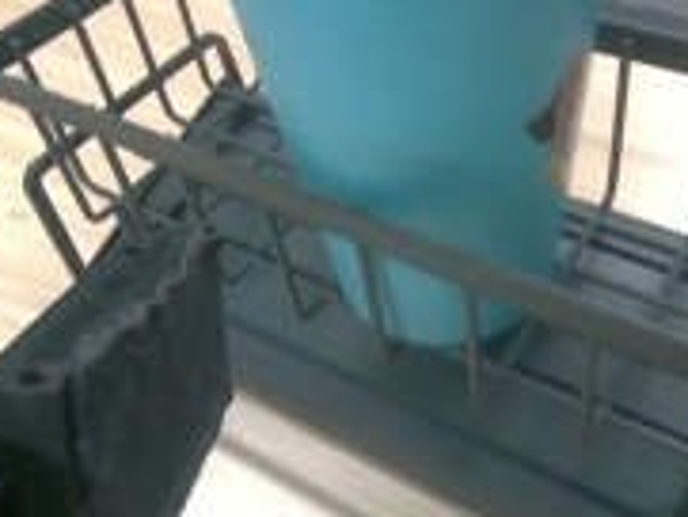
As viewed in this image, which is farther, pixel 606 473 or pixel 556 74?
pixel 606 473

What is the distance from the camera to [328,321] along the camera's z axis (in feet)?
0.862

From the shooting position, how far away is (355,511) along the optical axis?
0.789 feet

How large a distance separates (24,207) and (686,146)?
270mm

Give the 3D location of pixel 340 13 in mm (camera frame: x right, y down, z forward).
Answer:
(0, -40, 134)

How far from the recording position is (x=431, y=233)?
0.581 feet

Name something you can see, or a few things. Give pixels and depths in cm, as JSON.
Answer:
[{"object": "teal cup", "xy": [420, 62], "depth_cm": 14.0}]

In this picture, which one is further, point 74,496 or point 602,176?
point 602,176

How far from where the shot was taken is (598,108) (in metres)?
0.341

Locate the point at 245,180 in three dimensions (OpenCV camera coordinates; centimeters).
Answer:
(-2.1, -1.8, 18.8)

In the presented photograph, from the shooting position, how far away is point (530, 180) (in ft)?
0.560

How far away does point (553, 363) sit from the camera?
23.1 cm

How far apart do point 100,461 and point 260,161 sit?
0.732 ft

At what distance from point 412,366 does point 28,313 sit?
0.149 metres

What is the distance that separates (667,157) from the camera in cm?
31.5

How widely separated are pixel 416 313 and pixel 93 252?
152 mm

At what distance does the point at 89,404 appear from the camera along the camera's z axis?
2.80 inches

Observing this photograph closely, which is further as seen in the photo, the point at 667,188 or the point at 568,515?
the point at 667,188
